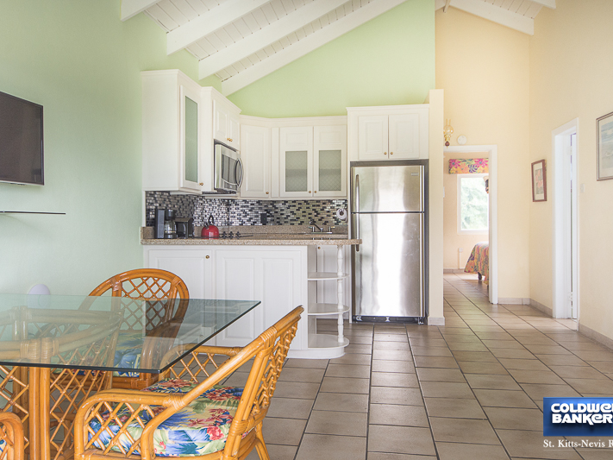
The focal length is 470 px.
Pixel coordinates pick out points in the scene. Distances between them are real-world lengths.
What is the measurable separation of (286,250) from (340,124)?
223 cm

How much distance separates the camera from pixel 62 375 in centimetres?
175

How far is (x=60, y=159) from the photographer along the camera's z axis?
8.81ft

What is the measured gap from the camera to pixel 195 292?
366 cm

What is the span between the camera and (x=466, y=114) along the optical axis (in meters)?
5.79

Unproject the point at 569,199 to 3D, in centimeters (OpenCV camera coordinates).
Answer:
(279, -32, 503)

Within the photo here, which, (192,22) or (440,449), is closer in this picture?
(440,449)

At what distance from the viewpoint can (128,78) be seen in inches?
134

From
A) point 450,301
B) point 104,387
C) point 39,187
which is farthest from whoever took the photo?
point 450,301

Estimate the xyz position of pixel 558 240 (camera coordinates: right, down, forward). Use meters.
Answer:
(2.69, 0.11, 5.06)

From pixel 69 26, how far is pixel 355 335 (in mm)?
3269

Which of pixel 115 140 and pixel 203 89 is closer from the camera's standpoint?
pixel 115 140

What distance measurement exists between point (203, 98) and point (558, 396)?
3432 millimetres

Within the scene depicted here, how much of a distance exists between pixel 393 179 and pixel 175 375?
10.9ft

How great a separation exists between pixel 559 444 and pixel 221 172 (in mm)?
3280

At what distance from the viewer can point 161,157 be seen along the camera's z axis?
361cm

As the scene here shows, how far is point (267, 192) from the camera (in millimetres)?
5360

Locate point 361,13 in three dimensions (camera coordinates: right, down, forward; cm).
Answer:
(61, -241, 521)

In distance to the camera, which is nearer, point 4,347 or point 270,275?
point 4,347

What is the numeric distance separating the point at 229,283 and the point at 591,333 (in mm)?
3146

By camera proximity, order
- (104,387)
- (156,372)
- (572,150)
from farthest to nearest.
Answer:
(572,150), (104,387), (156,372)

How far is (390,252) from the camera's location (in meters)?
4.75

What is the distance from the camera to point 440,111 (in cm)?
471
